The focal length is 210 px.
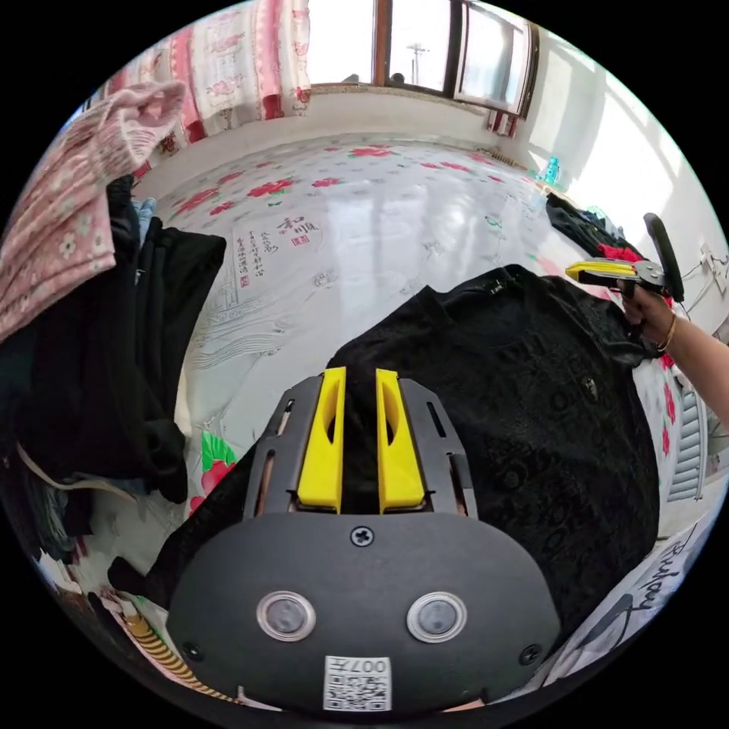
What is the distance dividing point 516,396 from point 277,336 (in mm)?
325

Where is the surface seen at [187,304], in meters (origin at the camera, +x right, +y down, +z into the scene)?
(-0.249, -0.092, 0.227)

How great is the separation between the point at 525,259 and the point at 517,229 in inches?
6.65

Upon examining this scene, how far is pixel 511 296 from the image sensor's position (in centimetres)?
30.4

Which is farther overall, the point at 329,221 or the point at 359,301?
the point at 329,221

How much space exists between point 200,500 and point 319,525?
0.26 metres

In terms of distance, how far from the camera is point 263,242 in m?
0.38

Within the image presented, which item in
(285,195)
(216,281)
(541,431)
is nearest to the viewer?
(541,431)

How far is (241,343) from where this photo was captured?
27.3 cm

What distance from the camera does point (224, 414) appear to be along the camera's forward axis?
0.757ft

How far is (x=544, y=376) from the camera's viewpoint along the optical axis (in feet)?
0.79

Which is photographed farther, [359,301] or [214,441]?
[359,301]

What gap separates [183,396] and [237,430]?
9.3 centimetres

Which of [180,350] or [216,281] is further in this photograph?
[216,281]

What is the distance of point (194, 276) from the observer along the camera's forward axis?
0.24 metres

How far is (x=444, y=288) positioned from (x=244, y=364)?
0.32m

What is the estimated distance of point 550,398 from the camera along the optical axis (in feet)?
0.74

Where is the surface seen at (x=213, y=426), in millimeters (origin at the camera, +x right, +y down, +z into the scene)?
(-194, 70, 224)

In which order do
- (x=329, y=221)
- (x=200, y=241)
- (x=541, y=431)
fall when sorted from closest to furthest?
(x=541, y=431), (x=200, y=241), (x=329, y=221)

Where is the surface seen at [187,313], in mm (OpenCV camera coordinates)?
(-247, -79, 226)

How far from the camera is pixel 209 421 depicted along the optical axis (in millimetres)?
227

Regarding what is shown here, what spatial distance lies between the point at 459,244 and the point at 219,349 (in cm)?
47.9

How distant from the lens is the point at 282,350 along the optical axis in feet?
0.88
